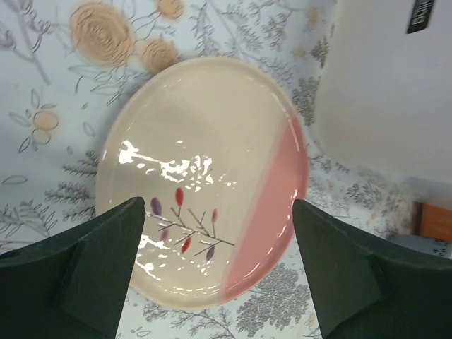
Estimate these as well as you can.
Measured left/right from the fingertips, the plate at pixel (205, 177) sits 1.1 cm left.
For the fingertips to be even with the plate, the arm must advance 6.0 cm.
